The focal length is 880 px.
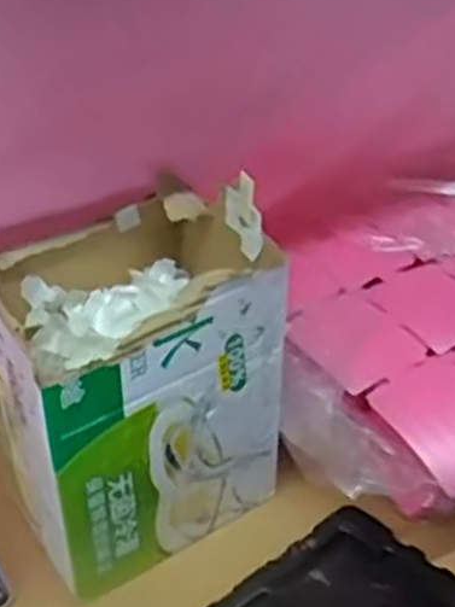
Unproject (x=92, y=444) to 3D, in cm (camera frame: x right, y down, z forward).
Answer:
(-8.4, 8.7, 53.4)

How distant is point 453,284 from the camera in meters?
0.768

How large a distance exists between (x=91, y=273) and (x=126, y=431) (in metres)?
0.167

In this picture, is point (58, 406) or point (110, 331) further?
point (110, 331)

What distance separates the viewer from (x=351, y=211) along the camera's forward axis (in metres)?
0.851

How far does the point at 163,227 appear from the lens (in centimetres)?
66.0

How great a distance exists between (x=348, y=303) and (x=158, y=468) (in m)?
0.247

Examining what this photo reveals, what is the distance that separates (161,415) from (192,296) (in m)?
0.085

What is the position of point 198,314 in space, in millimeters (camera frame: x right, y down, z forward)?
(-18, 7, 541)

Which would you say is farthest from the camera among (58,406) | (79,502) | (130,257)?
(130,257)

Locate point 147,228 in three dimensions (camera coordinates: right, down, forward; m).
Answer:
(-0.060, -0.056, 0.661)

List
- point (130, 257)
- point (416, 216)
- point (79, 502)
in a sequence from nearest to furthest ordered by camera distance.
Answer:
point (79, 502)
point (130, 257)
point (416, 216)

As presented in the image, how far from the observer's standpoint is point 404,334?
708 millimetres

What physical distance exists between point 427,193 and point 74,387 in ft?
1.574

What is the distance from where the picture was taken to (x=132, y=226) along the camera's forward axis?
0.654 metres

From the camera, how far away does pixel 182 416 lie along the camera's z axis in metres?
0.576

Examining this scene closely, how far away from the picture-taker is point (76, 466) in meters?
0.533

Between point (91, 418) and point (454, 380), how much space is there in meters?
0.288

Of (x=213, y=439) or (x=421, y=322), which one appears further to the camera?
(x=421, y=322)

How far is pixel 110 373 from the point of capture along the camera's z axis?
514 mm

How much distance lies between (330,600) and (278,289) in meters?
0.222

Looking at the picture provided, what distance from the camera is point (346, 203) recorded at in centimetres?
85.3

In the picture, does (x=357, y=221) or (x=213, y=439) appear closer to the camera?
(x=213, y=439)
